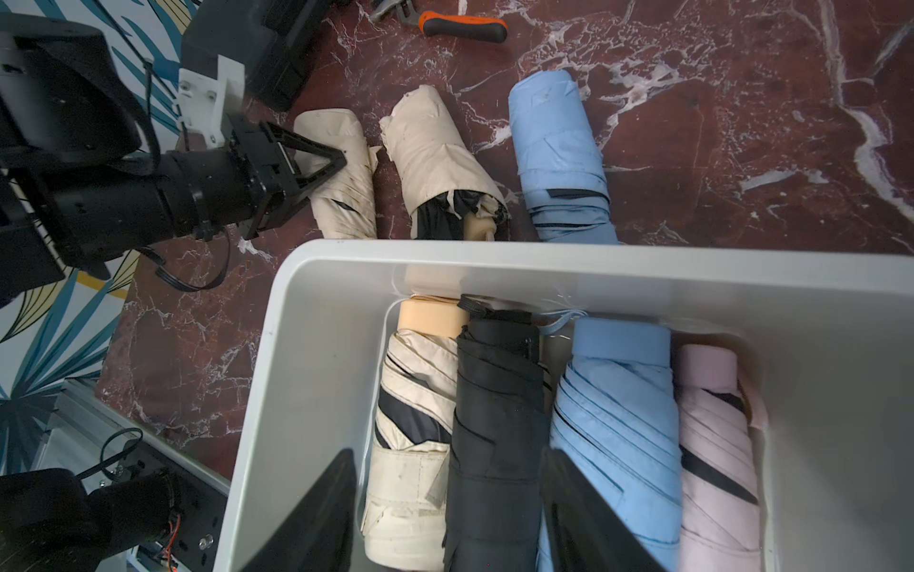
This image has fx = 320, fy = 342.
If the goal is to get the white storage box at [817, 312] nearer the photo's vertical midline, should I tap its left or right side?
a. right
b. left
a
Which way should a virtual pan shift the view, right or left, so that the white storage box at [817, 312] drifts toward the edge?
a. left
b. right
a
